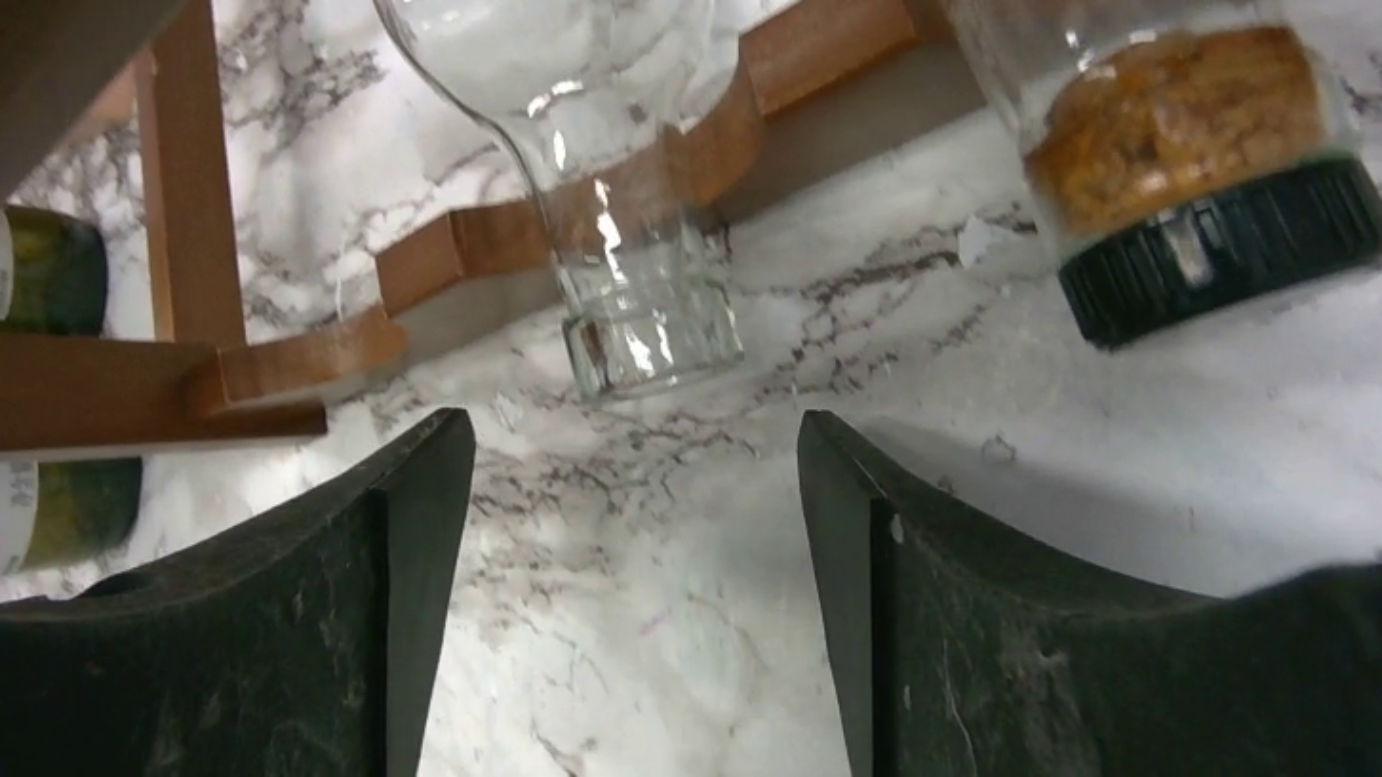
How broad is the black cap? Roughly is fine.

about 1 centimetre

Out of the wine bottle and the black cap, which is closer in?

the black cap

